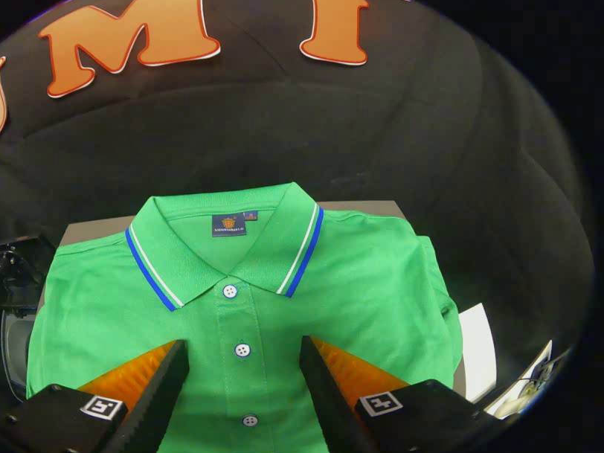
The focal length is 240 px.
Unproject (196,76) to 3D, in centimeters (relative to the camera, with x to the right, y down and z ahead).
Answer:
(-18.9, -37.2, 36.8)

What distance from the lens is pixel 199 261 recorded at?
16.0 centimetres

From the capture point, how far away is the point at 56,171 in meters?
0.366

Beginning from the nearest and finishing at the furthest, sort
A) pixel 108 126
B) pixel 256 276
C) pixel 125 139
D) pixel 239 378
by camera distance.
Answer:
1. pixel 239 378
2. pixel 256 276
3. pixel 108 126
4. pixel 125 139

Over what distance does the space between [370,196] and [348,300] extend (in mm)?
719

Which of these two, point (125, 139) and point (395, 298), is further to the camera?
point (125, 139)

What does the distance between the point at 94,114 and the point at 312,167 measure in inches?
23.41

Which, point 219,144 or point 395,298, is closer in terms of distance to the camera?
point 395,298

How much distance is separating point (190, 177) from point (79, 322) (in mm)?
532

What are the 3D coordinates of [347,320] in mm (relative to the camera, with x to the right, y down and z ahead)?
(34, 71, 150)

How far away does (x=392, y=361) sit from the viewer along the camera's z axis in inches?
5.17

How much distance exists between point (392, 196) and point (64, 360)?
958mm

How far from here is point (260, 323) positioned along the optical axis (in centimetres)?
13.8

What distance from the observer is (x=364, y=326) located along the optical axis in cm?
14.8

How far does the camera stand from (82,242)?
0.160 m

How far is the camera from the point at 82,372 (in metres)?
0.077

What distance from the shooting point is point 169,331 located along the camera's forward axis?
0.123m

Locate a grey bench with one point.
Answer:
(356, 206)
